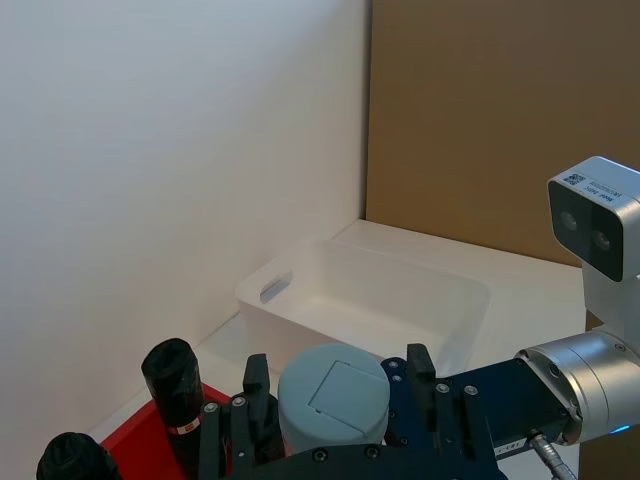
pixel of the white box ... <300, 301>
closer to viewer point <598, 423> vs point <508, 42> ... Point <598, 423>.
